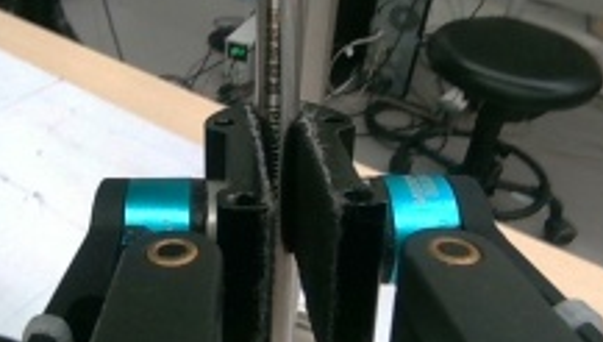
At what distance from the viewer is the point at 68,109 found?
1.709 ft

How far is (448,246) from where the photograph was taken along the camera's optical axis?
0.247ft

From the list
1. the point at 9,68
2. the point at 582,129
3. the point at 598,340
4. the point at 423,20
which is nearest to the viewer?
the point at 598,340

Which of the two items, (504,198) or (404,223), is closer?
(404,223)

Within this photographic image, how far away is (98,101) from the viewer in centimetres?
53.7

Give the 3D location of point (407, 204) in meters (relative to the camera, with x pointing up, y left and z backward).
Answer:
(-0.004, -0.014, -0.088)

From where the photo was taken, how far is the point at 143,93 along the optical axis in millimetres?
582

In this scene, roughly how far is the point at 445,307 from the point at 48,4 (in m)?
1.532

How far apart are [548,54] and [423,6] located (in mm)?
568

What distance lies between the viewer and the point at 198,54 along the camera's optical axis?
6.791ft

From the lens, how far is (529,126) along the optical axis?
71.18 inches

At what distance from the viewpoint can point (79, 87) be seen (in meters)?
0.586

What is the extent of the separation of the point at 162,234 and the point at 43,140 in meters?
0.457

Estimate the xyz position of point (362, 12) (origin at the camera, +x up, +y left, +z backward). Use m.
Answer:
(0.463, -0.172, -1.778)

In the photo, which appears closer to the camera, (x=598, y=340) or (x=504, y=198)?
(x=598, y=340)

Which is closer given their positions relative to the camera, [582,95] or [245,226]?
[245,226]

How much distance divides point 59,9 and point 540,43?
111.8 centimetres

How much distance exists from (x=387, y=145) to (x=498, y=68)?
22.82 inches

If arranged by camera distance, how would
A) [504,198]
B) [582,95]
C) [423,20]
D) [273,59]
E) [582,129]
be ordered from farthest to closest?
[582,129] > [423,20] > [504,198] > [582,95] > [273,59]

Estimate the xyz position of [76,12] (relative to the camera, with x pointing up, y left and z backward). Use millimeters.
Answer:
(627, 890, -2259)

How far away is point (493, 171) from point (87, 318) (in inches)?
56.19

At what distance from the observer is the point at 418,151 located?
1572 mm

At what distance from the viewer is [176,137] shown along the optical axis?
50.3 cm
